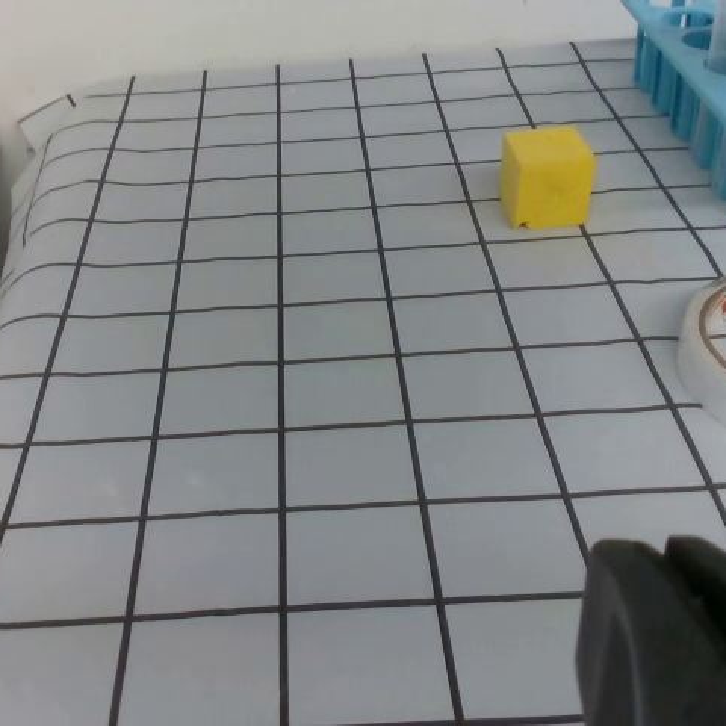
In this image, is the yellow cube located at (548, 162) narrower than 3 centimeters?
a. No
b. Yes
a
